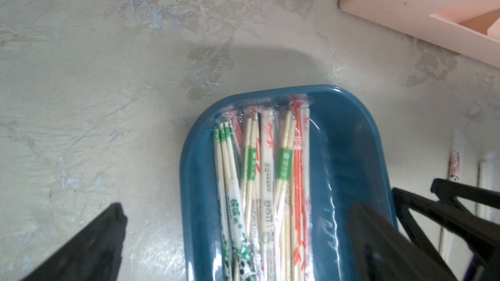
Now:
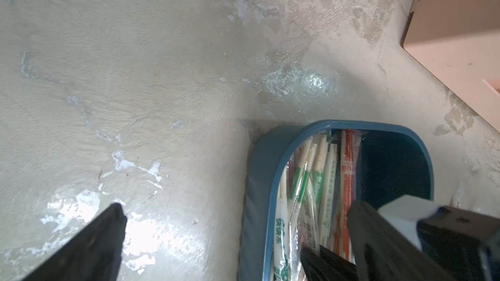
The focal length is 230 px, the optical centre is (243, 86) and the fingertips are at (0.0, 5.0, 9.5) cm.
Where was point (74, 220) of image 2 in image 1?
[34, 238]
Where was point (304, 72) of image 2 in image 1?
[233, 60]
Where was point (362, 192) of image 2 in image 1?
[324, 164]
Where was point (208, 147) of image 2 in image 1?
[147, 151]
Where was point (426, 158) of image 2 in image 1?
[363, 111]
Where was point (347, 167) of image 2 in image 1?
[296, 141]
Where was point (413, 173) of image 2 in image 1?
[362, 132]
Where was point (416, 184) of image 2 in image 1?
[367, 144]
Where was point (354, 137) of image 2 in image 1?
[301, 110]
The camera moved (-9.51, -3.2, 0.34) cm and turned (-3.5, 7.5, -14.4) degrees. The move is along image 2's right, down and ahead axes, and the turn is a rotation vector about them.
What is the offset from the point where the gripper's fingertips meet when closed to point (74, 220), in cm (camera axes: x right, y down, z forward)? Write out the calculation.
In image 1: (34, 238)
Lens distortion: small
Without the rotation = (34, 238) rotated by (3.5, -7.5, 14.4) degrees = (-55, 174)
Parallax in x = -55 - 74 = -129 px
Pixels from centre = -55 - 243 = -298 px
Depth = (focal length · move right - pixels from centre · move ahead) / parallax = (230 · (-9.51) - (-298) · 0.34) / (-129) = (-2187.3 - (-101.32)) / (-129) = -2085.98 / (-129) = 16.2 cm
Right of the camera ≈ -11.9 cm
Down from the camera ≈ 8.9 cm
Offset = (right, down, depth) - fingertips = (-11.9, 8.9, 16.2) - (0.0, 5.0, 9.5) = (-11.9, 3.9, 6.7) cm
Between the fingers? no
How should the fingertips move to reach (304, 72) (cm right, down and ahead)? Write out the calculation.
In image 1: (233, 60)
Lens distortion: small
Without the rotation = (233, 60) rotated by (3.5, -7.5, 14.4) degrees = (211, 40)
Parallax in x = 211 - 304 = -93 px
Pixels from centre = 211 - 243 = -32 px
Depth = (focal length · move right - pixels from centre · move ahead) / parallax = (230 · (-9.51) - (-32) · 0.34) / (-93) = (-2187.3 - (-10.88)) / (-93) = -2176.42 / (-93) = 23.4 cm
Right of the camera = (x - centre x) · depth / focal length = (304 - 243) · 23.4 / 230 = 6.2 cm
Down from the camera = (y - centre y) · depth / focal length = (72 - 86) · 23.4 / 230 = -1.4 cm
Offset = (right, down, depth) - fingertips = (6.2, -1.4, 23.4) - (0.0, 5.0, 9.5) = (6.2, -6.4, 13.9) cm
Between the fingers? no
